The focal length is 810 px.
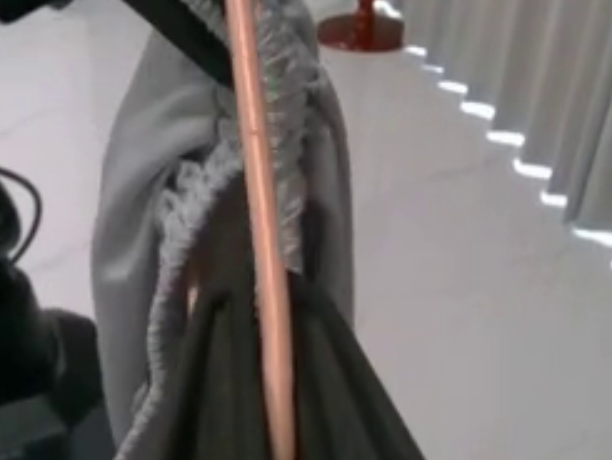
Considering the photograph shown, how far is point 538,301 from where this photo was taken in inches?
75.03

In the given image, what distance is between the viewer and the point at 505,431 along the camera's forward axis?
155.7cm

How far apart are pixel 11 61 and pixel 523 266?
1.976m

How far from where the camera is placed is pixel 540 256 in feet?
6.766

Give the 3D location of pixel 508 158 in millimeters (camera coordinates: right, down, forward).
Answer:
(580, -201, 2482)

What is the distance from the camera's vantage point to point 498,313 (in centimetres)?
186.1

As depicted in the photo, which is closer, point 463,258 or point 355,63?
point 463,258

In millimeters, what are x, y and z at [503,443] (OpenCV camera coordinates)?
(365, 402, 1531)

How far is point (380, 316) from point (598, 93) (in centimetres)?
74.6

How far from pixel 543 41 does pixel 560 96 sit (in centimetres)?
16.8

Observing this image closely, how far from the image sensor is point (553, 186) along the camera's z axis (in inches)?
89.67

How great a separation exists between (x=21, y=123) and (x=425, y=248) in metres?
1.323

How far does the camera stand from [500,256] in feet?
6.740

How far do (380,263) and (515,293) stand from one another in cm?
31.5

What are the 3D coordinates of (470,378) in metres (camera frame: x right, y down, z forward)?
(0.331, 0.306, 1.678)

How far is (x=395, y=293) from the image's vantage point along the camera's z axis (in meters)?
1.902

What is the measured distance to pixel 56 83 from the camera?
2738 mm

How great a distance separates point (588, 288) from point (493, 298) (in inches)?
9.18

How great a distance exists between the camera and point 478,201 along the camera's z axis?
2271 mm
